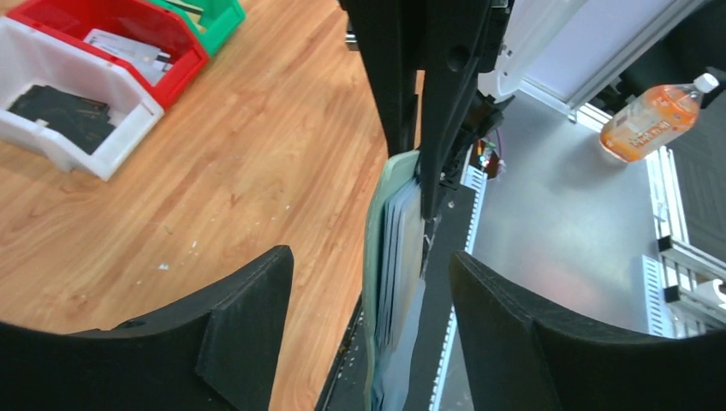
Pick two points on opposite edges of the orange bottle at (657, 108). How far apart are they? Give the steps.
Actual size ≈ 10.8 cm
Opposite edges: (646, 91), (676, 137)
Apparent size = √((676 − 646)² + (137 − 91)²) = 55 px
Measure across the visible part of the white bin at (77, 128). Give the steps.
Actual size ≈ 12.7 cm
Opposite edges: (42, 154), (87, 53)
Apparent size = √((87 − 42)² + (154 − 53)²) = 111 px
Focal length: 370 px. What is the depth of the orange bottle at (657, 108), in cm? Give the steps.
Distance = focal length × actual size ÷ apparent size = 370 × 10.8 ÷ 55 = 72.7 cm
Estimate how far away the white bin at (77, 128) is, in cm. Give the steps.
Distance = focal length × actual size ÷ apparent size = 370 × 12.7 ÷ 111 = 42.3 cm
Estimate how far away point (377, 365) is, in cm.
12.7
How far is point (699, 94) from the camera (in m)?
0.682
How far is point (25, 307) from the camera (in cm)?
36.4
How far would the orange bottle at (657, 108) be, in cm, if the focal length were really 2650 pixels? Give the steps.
Distance = focal length × actual size ÷ apparent size = 2650 × 10.8 ÷ 55 = 520.4 cm
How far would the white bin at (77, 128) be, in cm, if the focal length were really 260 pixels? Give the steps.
Distance = focal length × actual size ÷ apparent size = 260 × 12.7 ÷ 111 = 29.7 cm
